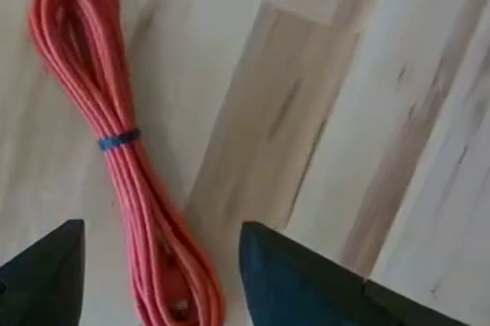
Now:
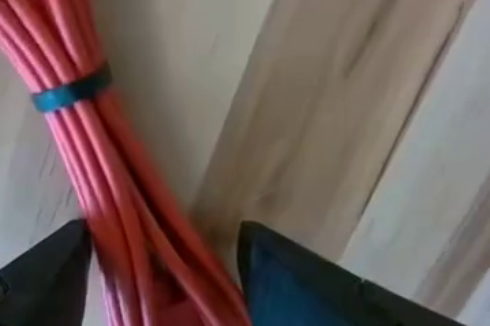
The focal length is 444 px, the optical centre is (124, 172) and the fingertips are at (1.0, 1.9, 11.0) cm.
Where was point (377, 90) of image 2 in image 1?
[284, 152]
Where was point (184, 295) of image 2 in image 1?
[177, 262]
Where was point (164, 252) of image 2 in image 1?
[167, 234]
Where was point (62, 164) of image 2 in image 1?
[111, 180]
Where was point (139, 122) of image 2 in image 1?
[151, 162]
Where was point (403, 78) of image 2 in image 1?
[296, 148]
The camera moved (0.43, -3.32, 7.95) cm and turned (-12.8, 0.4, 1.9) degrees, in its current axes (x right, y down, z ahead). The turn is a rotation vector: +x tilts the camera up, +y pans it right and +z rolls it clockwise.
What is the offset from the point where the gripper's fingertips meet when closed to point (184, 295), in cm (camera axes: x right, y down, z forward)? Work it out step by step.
Same point in image 1: (177, 262)
Lens distortion: small
Corrected for the turn = (177, 262) rotated by (12.8, -0.4, -1.9) degrees = (174, 160)
Disparity in y = 160 - 295 = -135 px
Pixels from centre = 160 - 172 = -12 px
Depth = (focal length * move down - pixels from centre * move ahead) / disparity = (444 * (-3.32) - (-12) * 7.95) / (-135) = (-1474.08 - (-95.4)) / (-135) = -1378.68 / (-135) = 10.2 cm
Right of the camera = (x - centre x) * depth / focal length = (184 - 124) * 10.2 / 444 = 1.4 cm
Down from the camera = (y - centre y) * depth / focal length = (295 - 172) * 10.2 / 444 = 2.8 cm
From the fingertips = (right, down, depth) - fingertips = (1.4, 2.8, 10.2) - (1.0, 1.9, 11.0) = (0.4, 0.9, -0.8) cm
Between the fingers? yes
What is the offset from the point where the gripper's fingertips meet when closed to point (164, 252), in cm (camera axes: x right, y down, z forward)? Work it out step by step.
Same point in image 1: (167, 234)
Lens distortion: small
Corrected for the turn = (167, 234) rotated by (12.8, -0.4, -1.9) degrees = (164, 133)
Disparity in y = 133 - 252 = -119 px
Pixels from centre = 133 - 172 = -39 px
Depth = (focal length * move down - pixels from centre * move ahead) / disparity = (444 * (-3.32) - (-39) * 7.95) / (-119) = (-1474.08 - (-310.05)) / (-119) = -1164.03 / (-119) = 9.8 cm
Right of the camera = (x - centre x) * depth / focal length = (164 - 124) * 9.8 / 444 = 0.9 cm
Down from the camera = (y - centre y) * depth / focal length = (252 - 172) * 9.8 / 444 = 1.8 cm
From the fingertips = (right, down, depth) - fingertips = (0.9, 1.8, 9.8) - (1.0, 1.9, 11.0) = (-0.1, -0.1, -1.2) cm
Between the fingers? yes
